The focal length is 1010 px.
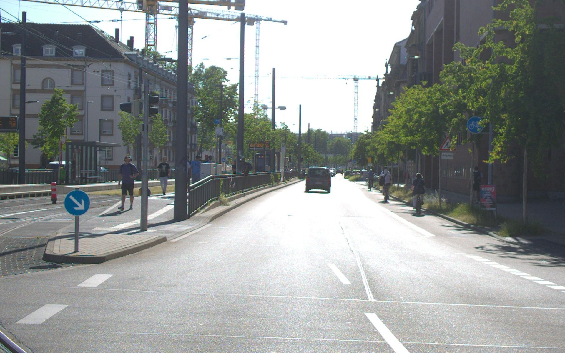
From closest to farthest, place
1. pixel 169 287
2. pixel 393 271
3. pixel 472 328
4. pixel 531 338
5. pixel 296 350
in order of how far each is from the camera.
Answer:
pixel 296 350 → pixel 531 338 → pixel 472 328 → pixel 169 287 → pixel 393 271

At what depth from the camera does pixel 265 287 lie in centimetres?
1428

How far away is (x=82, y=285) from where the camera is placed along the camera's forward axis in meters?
13.7

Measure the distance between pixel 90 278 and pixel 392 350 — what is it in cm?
660

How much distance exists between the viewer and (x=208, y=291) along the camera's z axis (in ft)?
45.0

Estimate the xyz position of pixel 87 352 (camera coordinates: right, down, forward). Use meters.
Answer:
(-1.68, 1.55, 8.77)

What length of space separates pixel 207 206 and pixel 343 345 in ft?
74.4

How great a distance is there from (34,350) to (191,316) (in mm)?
2458

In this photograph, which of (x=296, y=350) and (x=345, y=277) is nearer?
(x=296, y=350)

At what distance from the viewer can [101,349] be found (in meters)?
8.94

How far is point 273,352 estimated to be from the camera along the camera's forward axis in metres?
9.02

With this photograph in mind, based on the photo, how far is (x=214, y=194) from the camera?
34312 millimetres

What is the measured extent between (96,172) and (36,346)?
6100 cm

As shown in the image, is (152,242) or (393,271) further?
(152,242)

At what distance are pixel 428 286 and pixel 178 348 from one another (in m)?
6.94

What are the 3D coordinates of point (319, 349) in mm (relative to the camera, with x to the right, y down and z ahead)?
(365, 1638, 9436)

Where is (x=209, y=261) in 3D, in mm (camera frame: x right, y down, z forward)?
(-1250, 1561, 17780)

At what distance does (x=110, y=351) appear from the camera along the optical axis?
8.81m

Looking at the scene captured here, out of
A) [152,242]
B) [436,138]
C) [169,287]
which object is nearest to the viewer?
[169,287]

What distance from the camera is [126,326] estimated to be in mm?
10344

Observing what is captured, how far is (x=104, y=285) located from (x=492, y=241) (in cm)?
1555

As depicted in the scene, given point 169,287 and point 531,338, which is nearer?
point 531,338

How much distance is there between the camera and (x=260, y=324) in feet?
34.7
